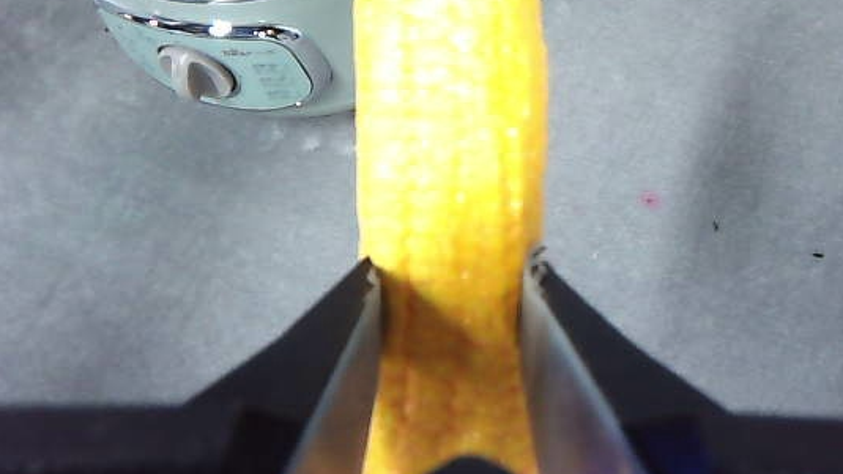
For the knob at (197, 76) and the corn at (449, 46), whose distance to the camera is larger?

My answer is the knob.

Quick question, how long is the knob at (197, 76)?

Around 3.8 cm, longest side.

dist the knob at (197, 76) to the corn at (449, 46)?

Estimated: 27.2 cm.

